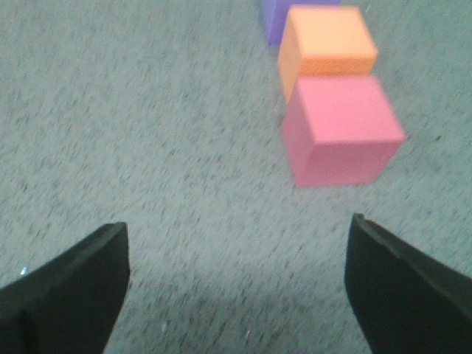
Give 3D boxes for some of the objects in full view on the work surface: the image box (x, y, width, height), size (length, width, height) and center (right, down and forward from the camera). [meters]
- pink block: [282, 76, 124, 111]; [0.060, 0.057, 0.058]; [0.071, -0.030, 0.263] m

